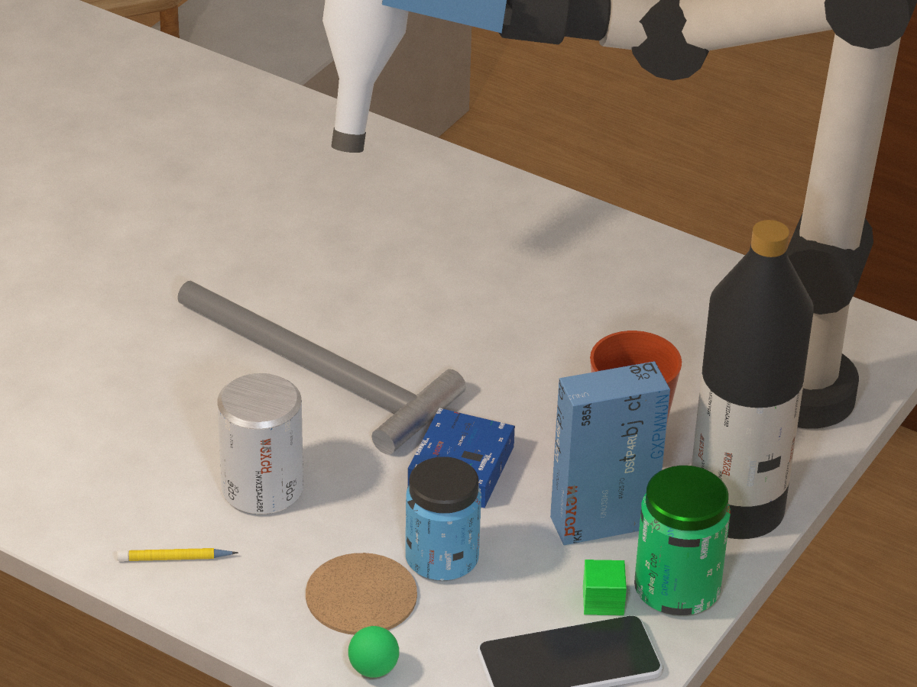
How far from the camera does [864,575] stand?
3.569 meters

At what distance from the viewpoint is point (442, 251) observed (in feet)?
8.534

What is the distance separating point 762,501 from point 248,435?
0.455 m

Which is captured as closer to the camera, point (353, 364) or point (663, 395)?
point (663, 395)

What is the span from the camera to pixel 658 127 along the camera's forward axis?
440.3 cm

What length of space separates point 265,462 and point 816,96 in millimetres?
2431

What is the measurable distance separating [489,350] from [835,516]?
130.6 cm

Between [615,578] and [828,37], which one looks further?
[828,37]

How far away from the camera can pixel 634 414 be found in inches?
86.50

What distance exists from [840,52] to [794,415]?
1.031ft

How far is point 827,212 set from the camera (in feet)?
7.431

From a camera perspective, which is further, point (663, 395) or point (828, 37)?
point (828, 37)

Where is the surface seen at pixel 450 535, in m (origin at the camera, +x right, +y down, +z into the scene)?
(-0.007, 0.164, 2.196)

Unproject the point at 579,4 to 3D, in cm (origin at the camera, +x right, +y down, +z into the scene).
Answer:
(11.0, -30.8, 232.4)

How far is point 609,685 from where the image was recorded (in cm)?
214.2

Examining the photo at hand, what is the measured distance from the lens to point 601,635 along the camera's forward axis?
2179 mm

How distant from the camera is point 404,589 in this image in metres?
2.222
